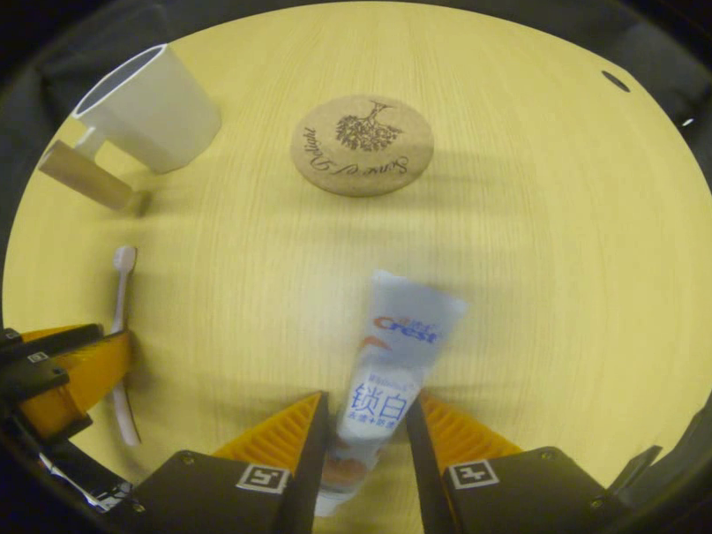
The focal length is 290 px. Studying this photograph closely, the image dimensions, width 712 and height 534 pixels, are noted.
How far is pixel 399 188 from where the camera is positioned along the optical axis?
0.161 metres

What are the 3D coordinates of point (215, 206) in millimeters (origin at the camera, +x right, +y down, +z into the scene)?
(-93, -46, 169)

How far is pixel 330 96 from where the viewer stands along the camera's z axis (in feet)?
0.595

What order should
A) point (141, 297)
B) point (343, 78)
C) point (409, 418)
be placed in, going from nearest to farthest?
point (409, 418) → point (141, 297) → point (343, 78)

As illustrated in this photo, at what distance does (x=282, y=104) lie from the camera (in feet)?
0.600

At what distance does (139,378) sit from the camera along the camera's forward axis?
15.0 cm

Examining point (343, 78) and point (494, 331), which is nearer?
point (494, 331)

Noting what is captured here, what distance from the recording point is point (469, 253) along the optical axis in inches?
5.95

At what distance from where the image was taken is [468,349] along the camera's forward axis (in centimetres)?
14.1

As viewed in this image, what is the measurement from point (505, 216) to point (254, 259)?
0.504 ft

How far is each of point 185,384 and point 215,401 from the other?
0.083 feet

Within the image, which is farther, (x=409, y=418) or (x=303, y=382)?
(x=303, y=382)

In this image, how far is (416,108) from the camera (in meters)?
0.174

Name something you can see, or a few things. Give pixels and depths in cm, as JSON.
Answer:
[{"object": "white toothpaste tube", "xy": [386, 366], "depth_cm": 11.7}, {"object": "round cork coaster", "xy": [363, 146], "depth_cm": 16.6}]

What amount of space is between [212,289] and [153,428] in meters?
0.142

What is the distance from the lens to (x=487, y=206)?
0.511 ft

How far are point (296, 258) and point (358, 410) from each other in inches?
3.84

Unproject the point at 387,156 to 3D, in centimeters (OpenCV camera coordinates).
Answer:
(1.9, -7.8, 16.3)
